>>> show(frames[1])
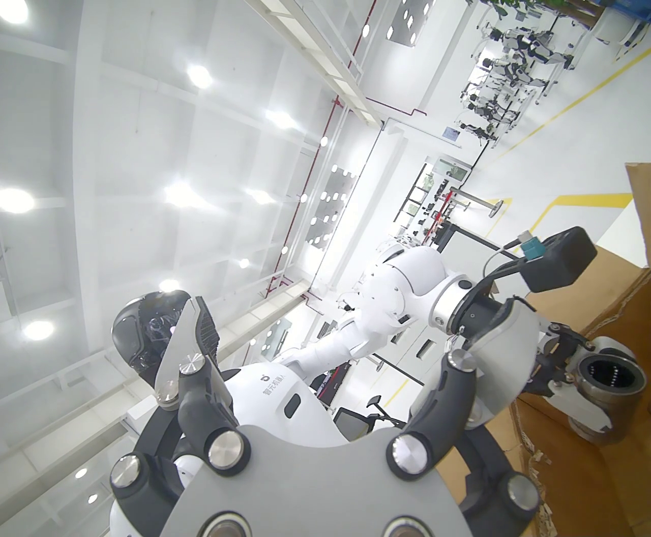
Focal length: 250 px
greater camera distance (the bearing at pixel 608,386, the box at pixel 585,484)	box
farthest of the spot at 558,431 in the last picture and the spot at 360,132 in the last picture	spot at 360,132 in the last picture
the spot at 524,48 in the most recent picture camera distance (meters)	3.6
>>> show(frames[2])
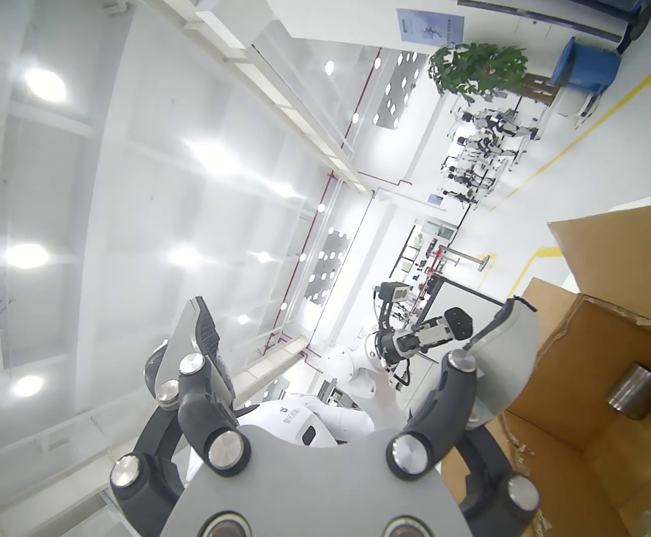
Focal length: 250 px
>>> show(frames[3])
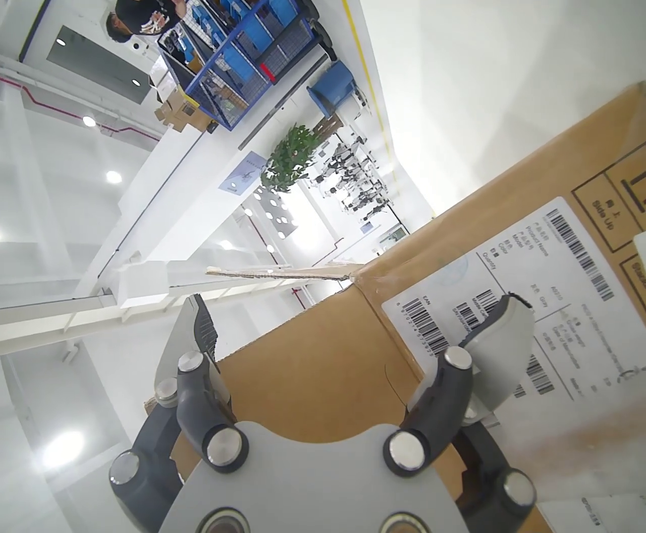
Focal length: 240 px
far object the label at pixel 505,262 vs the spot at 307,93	spot at 307,93
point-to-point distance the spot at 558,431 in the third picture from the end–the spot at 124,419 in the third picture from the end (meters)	4.6
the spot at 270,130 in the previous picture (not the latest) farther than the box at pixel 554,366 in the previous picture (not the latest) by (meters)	3.6
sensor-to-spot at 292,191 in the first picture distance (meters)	4.9
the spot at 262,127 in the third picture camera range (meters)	2.6
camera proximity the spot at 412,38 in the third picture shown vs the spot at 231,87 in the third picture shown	spot at 412,38 in the third picture shown
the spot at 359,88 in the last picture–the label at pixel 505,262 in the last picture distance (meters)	3.4
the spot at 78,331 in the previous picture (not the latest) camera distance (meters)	2.7
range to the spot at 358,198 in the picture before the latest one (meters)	5.9
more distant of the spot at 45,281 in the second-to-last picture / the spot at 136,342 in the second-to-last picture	spot at 136,342 in the second-to-last picture
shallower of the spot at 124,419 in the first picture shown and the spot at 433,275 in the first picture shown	spot at 433,275 in the first picture shown
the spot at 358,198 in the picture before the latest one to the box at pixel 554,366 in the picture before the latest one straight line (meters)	5.9
